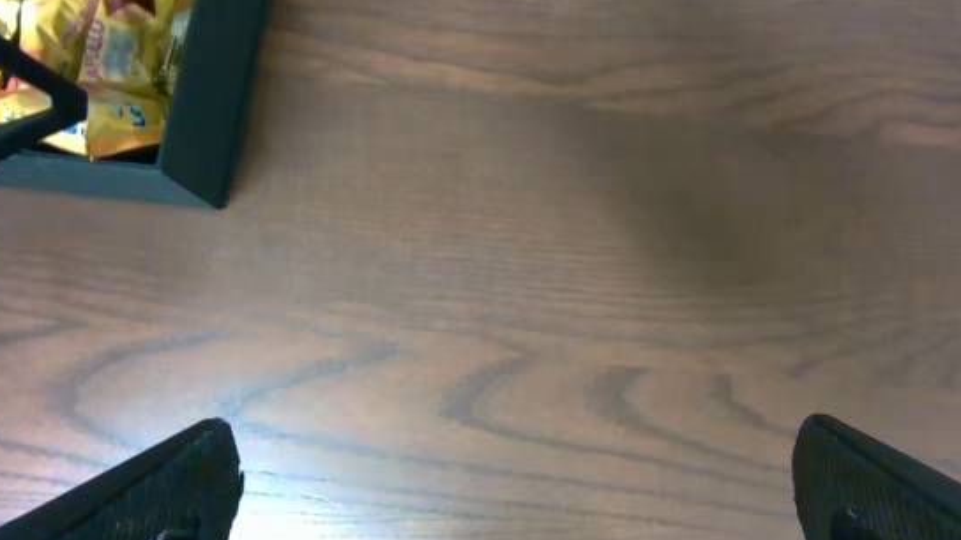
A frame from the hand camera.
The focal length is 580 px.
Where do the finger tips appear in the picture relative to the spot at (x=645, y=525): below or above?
In the picture, the finger tips are above the spot at (x=645, y=525).
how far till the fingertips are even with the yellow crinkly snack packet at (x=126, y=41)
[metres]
That'd be 0.298 m.
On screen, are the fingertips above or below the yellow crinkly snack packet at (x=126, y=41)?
In the photo, the fingertips are below the yellow crinkly snack packet at (x=126, y=41).
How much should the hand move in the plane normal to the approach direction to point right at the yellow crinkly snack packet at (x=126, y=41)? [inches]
Move 9.3 in left and 1.7 in up.
